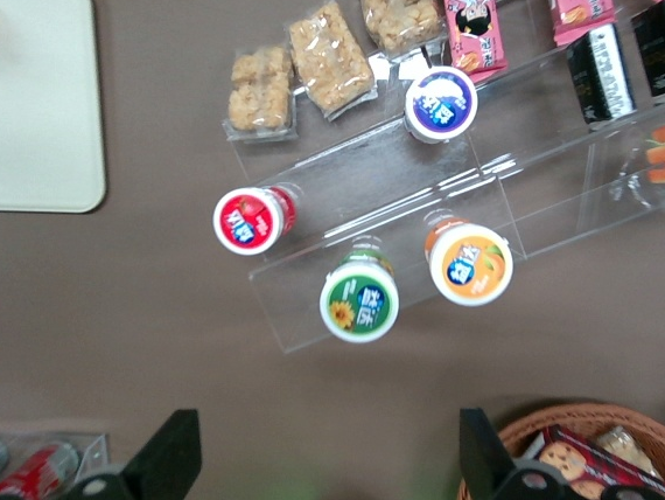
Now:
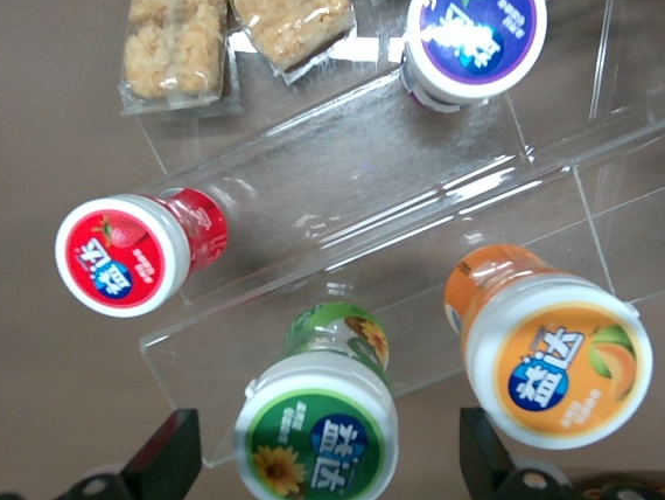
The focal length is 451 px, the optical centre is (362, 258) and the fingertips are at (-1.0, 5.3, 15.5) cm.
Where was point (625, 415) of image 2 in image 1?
[501, 288]
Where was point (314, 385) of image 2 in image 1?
[359, 271]
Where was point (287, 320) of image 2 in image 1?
[335, 261]
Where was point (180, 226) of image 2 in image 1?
[280, 204]
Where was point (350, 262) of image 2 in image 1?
[373, 228]
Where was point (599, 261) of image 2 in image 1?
[514, 230]
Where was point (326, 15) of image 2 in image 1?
[358, 81]
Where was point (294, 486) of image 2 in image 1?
[348, 322]
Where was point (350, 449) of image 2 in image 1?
[376, 303]
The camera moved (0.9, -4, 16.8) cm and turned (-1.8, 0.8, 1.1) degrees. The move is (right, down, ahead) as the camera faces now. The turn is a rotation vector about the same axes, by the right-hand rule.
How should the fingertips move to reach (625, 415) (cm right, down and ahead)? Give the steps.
Same point in image 1: (501, 288)
Lens distortion: small
Corrected for the turn = (501, 288) rotated by (1.8, -0.8, -1.1) degrees = (494, 271)
Parallax in y = 271 - 415 = -144 px
Pixels from centre = 271 - 258 = 13 px
Depth = (focal length * move down - pixels from centre * move ahead) / parallax = (451 * (-4) - 13 * 16.8) / (-144) = (-1804 - 218.4) / (-144) = -2022.4 / (-144) = 14.0 cm
Right of the camera = (x - centre x) * depth / focal length = (625 - 362) * 14.0 / 451 = 8.2 cm
Down from the camera = (y - centre y) * depth / focal length = (415 - 258) * 14.0 / 451 = 4.9 cm
Offset = (right, down, depth) - fingertips = (8.2, 4.9, 14.0) - (-1.0, 5.3, 15.5) = (9.2, -0.4, -1.5) cm
Would the fingertips close on that exact spot? no
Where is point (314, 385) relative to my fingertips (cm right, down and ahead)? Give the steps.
Same point in image 1: (359, 271)
Lens distortion: small
Corrected for the turn = (359, 271) rotated by (1.8, -0.8, -1.1) degrees = (353, 257)
Parallax in y = 257 - 385 = -128 px
Pixels from centre = 257 - 258 = -1 px
Depth = (focal length * move down - pixels from centre * move ahead) / parallax = (451 * (-4) - (-1) * 16.8) / (-128) = (-1804 - (-16.8)) / (-128) = -1787.2 / (-128) = 14.0 cm
Right of the camera = (x - centre x) * depth / focal length = (314 - 362) * 14.0 / 451 = -1.5 cm
Down from the camera = (y - centre y) * depth / focal length = (385 - 258) * 14.0 / 451 = 3.9 cm
Offset = (right, down, depth) - fingertips = (-1.5, 3.9, 14.0) - (-1.0, 5.3, 15.5) = (-0.5, -1.4, -1.5) cm
Would the fingertips close on that exact spot? maybe
